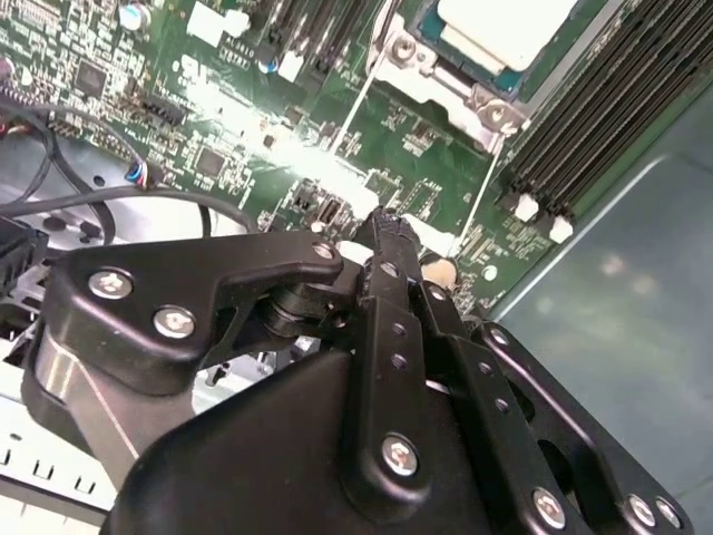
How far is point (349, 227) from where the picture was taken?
0.720ft

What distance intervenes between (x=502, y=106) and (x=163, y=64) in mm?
142

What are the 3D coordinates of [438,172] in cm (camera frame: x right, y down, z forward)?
(3.8, -4.3, 20.2)

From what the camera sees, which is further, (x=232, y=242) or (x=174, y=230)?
(x=174, y=230)

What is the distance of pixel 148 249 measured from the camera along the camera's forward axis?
0.081 metres

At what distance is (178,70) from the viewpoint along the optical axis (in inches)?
7.24

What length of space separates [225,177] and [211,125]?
25 mm

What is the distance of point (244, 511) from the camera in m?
0.052

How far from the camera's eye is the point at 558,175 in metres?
0.196

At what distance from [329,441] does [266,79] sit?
0.527 feet

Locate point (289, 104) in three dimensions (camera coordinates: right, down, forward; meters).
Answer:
(-0.028, -0.069, 0.189)

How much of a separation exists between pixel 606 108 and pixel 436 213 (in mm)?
83

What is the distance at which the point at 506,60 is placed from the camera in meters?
0.169

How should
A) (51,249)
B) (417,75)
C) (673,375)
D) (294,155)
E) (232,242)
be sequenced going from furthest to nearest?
(673,375) > (51,249) > (294,155) > (417,75) > (232,242)

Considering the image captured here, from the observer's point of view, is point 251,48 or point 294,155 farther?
point 294,155

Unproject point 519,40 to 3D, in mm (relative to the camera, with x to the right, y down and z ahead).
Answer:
(62, -85, 165)

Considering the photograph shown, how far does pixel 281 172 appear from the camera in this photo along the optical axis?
20.6 cm

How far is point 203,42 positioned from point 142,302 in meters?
0.148

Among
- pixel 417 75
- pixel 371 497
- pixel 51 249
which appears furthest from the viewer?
pixel 51 249

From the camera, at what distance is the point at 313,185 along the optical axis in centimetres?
20.8

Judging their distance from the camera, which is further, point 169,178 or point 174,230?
point 174,230

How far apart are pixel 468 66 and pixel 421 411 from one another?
14.7 cm

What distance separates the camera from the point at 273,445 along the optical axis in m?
0.062
